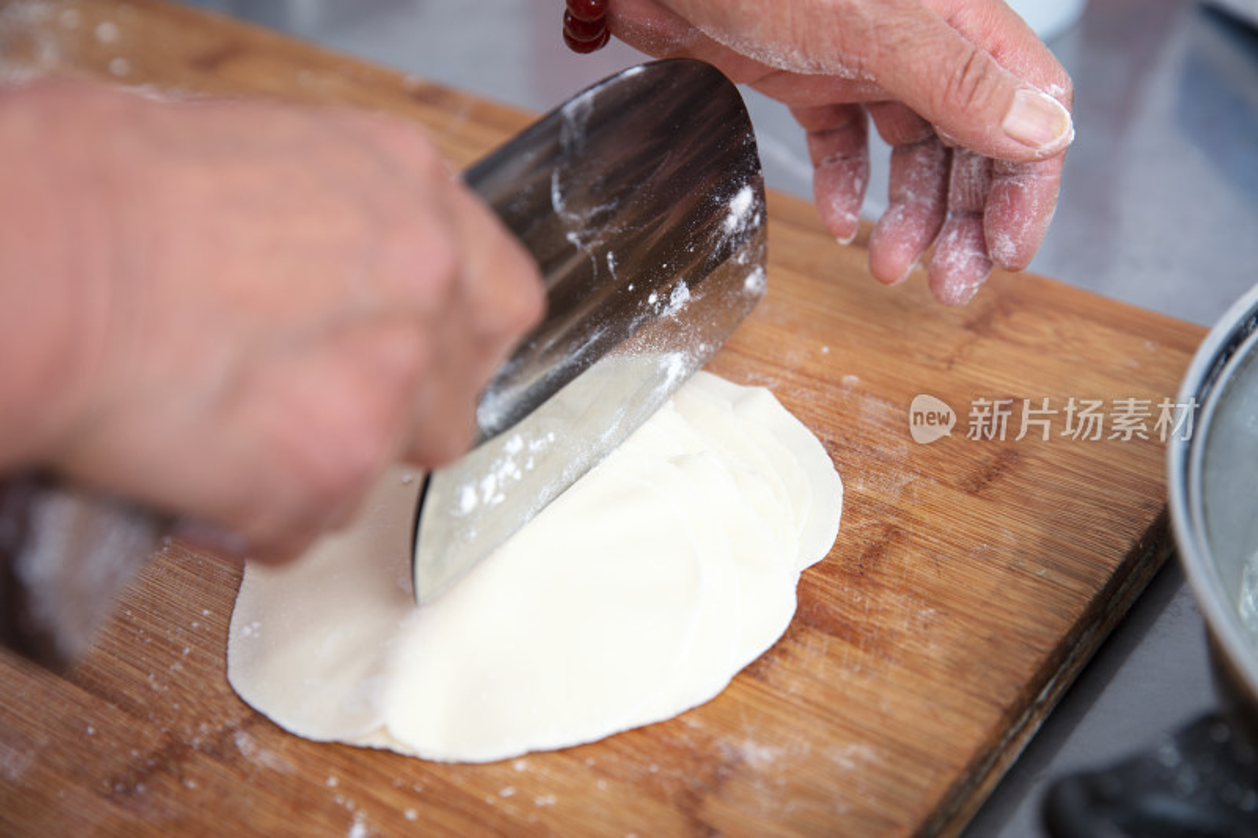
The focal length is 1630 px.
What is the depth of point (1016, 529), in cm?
48.3
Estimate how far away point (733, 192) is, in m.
0.499
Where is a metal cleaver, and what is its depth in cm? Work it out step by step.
Position in the image: (610, 290)
Edge pixels: (426, 601), (714, 68)
Apparent size = √((714 - 426)² + (601 - 68)²) = 606 px
Physical size ≈ 17.0 cm
Distance from the camera = focal length × physical size / apparent size = 1630 × 17.0 / 606 = 45.7 cm
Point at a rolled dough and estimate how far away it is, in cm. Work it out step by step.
Position in the image: (554, 595)
Edge pixels: (247, 698), (842, 496)
Apparent size = √((842 - 247)² + (698 - 496)²) = 628 px
Physical size ≈ 17.4 cm
Distance from the camera = focal length × physical size / apparent size = 1630 × 17.4 / 628 = 45.2 cm
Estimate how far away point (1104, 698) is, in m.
0.453
